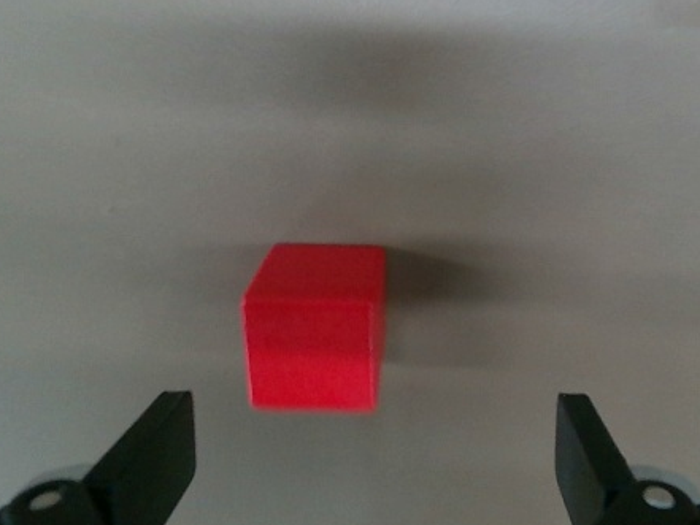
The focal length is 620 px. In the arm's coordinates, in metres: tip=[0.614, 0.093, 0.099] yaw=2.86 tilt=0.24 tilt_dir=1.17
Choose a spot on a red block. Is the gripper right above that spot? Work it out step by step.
Red block: at (313, 295)
Where the gripper would land: (399, 233)
Offset right in the image: about -0.029 m
Offset up in the image: about -0.004 m
Image right, in the arm's axes = (cos(yaw), sin(yaw)) = (cos(2.86), sin(2.86)) = (-0.961, 0.278)
Image up, in the arm's axes = (-sin(yaw), cos(yaw)) = (-0.278, -0.961)
Move = offset right * image right + offset up * image up = -0.029 * (-0.961, 0.278) + (-0.004) * (-0.278, -0.961) = (0.029, -0.004) m
New position = tip + move = (0.614, 0.093) + (0.029, -0.004) = (0.643, 0.089) m
Distance to move = sqrt(0.029^2 + (-0.004)^2) = 0.029 m
Lined up (within 0.02 m)? 0.029 >= 0.02, so no
